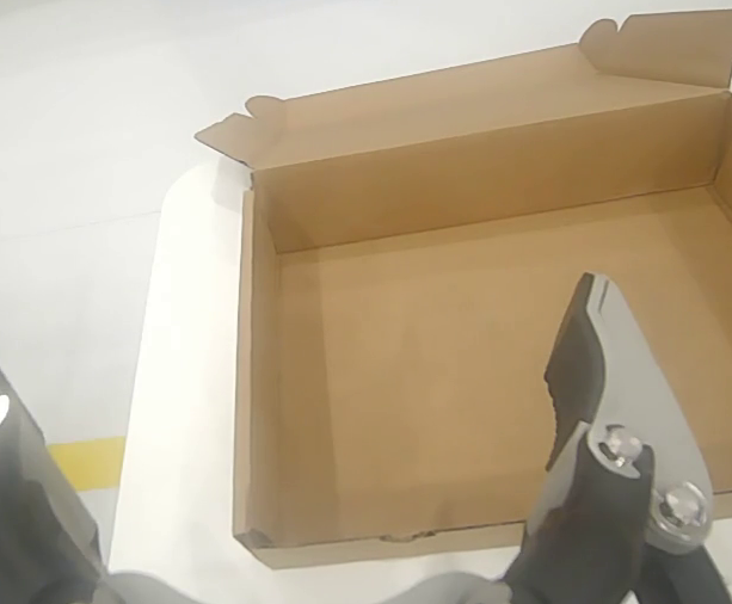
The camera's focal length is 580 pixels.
1. So how far is the spot at pixel 368,402 from the spot at pixel 120,220? (Unit: metres)
1.391m
2. So how far away from us is the spot at pixel 564,564 in this picture? (Unit: metres)
0.076m
3. Of the two, the spot at pixel 120,220 and the spot at pixel 368,402, which one is farther back?
The spot at pixel 120,220
4. Work out whether the spot at pixel 561,199 or the spot at pixel 77,74 is the more distant one.
The spot at pixel 77,74
5. Need the farther of the spot at pixel 166,112 and the spot at pixel 204,531 from the camera.
The spot at pixel 166,112
